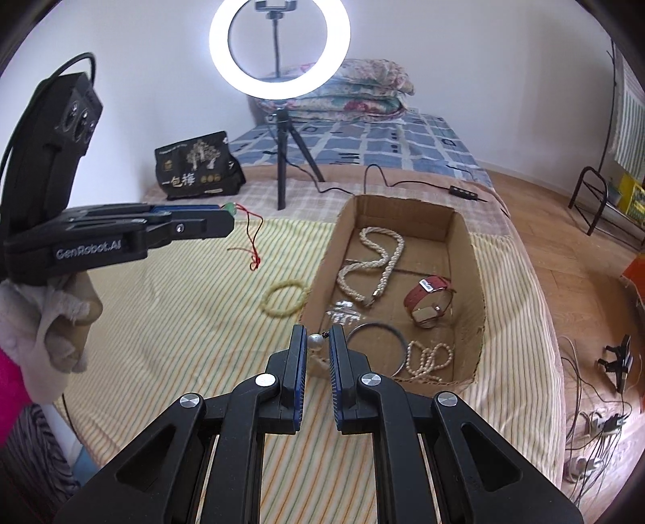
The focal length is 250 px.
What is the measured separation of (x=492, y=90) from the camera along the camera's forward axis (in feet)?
3.102

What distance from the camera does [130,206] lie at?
0.477 feet

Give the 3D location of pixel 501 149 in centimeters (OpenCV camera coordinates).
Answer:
(125.1, -80.9, 119.3)

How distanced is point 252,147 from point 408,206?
2.332 ft

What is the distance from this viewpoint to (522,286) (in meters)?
0.276

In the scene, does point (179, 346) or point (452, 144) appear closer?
point (179, 346)

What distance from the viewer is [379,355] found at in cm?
24.3

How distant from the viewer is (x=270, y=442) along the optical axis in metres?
0.192

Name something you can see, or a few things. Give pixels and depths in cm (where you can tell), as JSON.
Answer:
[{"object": "striped yellow-green cloth", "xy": [169, 322], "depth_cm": 29.7}, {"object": "twisted white pearl rope necklace", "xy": [379, 258]}, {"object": "red leather-strap watch", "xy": [429, 300]}, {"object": "pale yellow beaded bracelet", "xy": [281, 300]}, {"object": "small white pearl earring", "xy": [315, 342]}, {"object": "open brown cardboard box", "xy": [469, 258], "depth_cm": 26.1}]

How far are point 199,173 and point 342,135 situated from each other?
57.7 cm

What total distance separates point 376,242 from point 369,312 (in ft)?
0.404

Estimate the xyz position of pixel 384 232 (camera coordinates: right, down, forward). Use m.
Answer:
(0.104, -0.056, 0.371)

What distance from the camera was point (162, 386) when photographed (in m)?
0.233

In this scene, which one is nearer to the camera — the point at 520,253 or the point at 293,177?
the point at 520,253

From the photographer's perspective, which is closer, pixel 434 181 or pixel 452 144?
pixel 434 181

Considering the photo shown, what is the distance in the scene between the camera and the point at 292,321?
0.288 m

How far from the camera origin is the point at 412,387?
17.2 cm

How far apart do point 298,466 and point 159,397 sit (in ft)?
0.585
